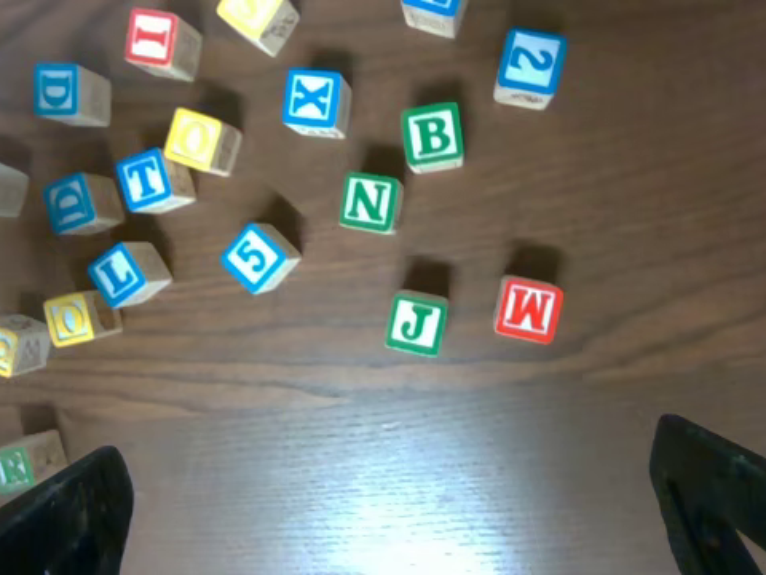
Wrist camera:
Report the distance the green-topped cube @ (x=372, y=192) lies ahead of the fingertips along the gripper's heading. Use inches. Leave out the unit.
8.1
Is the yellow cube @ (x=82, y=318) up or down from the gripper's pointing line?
down
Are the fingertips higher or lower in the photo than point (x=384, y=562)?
higher
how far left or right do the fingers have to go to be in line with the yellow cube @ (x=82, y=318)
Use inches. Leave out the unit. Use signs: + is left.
+7.1
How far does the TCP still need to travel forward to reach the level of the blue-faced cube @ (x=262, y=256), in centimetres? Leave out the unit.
20.2
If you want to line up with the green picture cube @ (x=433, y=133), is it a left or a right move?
right
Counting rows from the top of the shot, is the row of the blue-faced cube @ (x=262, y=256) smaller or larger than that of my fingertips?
smaller
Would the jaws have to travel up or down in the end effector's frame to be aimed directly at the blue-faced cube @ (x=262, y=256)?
down
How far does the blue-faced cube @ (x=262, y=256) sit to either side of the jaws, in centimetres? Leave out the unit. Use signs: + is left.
+6.4
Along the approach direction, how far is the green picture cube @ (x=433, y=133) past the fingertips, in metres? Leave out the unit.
0.211
